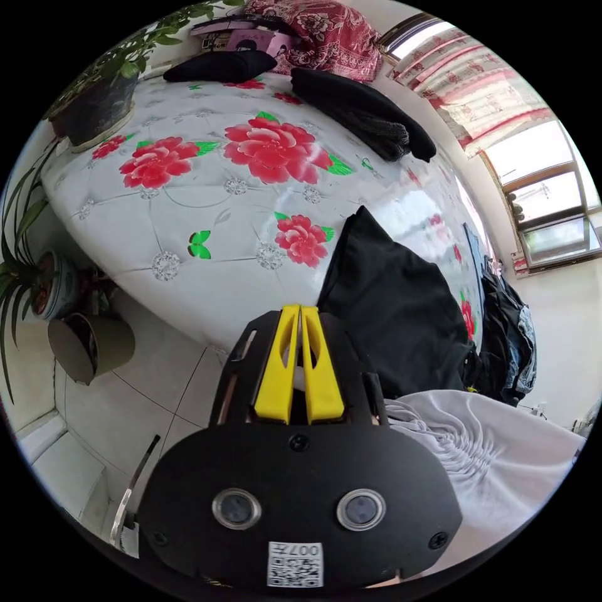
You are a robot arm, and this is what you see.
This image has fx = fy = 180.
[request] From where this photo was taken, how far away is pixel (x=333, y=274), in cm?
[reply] That's 27.0 cm.
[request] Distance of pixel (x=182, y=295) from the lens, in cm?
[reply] Roughly 18.3 cm from the viewpoint.
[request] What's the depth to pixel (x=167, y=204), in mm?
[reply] About 178 mm.
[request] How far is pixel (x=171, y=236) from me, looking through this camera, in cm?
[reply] Around 17.9 cm.
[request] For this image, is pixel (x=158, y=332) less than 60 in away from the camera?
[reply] Yes.
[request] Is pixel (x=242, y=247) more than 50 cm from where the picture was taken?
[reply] No.
